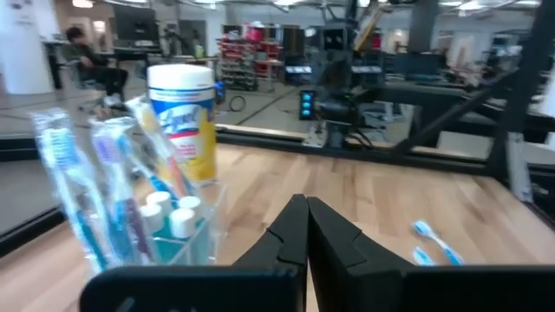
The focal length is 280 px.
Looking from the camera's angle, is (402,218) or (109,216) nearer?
(109,216)

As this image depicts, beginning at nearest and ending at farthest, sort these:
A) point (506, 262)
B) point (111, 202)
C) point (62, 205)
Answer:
point (62, 205), point (111, 202), point (506, 262)

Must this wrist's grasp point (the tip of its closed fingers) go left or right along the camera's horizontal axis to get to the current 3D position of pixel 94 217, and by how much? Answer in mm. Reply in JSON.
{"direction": "left", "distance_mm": 158}

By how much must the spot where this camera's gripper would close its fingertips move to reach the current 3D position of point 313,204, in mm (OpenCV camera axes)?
(2, -3, -12)

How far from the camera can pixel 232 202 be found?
1.576 ft

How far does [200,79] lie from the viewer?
465 millimetres

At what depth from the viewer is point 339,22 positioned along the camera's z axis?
20.01 inches

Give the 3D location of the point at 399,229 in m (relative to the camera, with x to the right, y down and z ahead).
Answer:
(0.182, 0.108, 0.427)

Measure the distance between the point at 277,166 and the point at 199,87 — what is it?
25.0 centimetres

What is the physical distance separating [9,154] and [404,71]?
329.7 centimetres

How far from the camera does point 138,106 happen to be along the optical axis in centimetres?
29.8

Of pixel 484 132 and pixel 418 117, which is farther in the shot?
pixel 418 117

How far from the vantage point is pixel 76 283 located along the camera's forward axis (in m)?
0.304

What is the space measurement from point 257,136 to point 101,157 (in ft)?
1.833

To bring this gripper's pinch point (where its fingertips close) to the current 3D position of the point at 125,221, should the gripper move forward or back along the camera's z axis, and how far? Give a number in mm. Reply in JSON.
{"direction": "forward", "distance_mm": 131}

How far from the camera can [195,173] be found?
503mm

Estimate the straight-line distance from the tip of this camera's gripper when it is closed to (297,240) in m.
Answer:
0.040

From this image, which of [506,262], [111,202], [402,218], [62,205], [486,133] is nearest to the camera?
[62,205]

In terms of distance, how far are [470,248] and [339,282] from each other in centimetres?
42.8

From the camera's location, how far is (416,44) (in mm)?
1097

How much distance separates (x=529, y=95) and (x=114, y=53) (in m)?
4.221

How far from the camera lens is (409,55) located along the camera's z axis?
3.821 ft

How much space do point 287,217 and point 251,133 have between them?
71.8cm

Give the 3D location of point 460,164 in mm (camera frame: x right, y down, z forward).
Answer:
(422, 13, 653)

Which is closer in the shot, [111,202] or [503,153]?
[111,202]

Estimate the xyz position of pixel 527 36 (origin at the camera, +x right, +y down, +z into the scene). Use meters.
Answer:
(0.474, -0.233, 0.532)

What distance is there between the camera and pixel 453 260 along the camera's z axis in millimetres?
357
